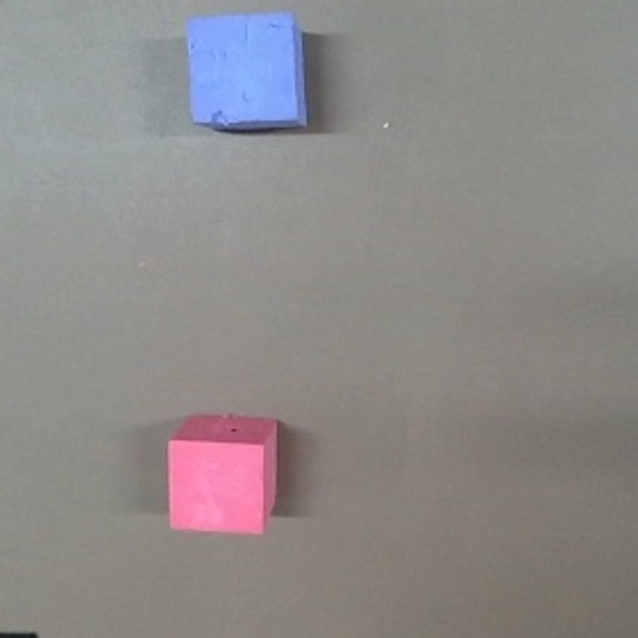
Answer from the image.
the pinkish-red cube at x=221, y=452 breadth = 2.6 inches.
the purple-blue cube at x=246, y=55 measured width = 2.5 inches.
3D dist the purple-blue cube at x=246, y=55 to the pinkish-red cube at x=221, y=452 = 9.3 inches.
